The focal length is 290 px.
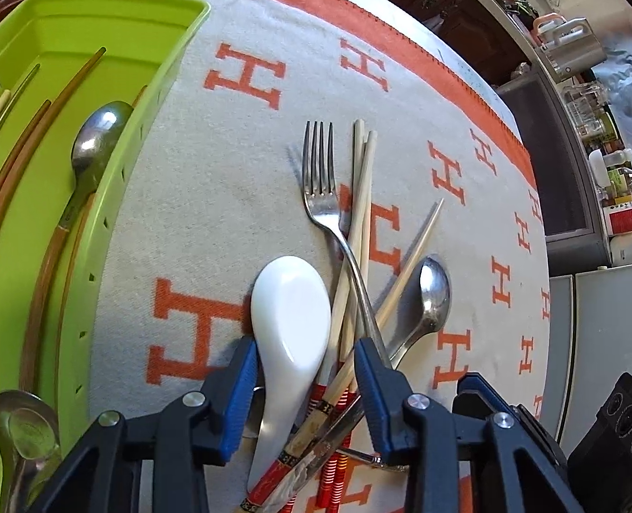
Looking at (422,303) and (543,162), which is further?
(543,162)

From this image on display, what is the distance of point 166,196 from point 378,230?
11.9 cm

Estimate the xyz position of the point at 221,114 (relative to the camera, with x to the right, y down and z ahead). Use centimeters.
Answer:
(-4.9, -7.5, 13.5)

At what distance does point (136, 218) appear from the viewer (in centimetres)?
10.8

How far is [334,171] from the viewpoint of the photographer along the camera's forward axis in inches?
6.45

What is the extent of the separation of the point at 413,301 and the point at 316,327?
8.1 cm

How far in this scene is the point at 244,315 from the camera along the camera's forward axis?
0.12 m

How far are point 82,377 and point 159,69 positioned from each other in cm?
11.5

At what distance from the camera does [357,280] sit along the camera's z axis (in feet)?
0.48

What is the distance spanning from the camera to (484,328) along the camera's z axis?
0.22m

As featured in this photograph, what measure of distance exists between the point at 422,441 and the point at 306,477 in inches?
3.21

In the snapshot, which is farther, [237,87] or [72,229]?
[237,87]

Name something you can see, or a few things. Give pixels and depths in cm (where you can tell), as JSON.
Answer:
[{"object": "metal spoon", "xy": [431, 300], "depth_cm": 16.9}, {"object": "green tray", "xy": [125, 179]}, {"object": "white spoon", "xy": [291, 317], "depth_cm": 12.2}, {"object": "blanket", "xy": [230, 198], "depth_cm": 13.1}, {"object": "fork", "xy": [325, 198], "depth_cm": 15.4}]

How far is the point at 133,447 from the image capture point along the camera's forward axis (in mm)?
57

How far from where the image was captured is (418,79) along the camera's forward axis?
24.0cm

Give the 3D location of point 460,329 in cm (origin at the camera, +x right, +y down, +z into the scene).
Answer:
(11.2, 5.5, 20.0)

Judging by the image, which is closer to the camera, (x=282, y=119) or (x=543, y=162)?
(x=282, y=119)

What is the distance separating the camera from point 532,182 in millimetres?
378
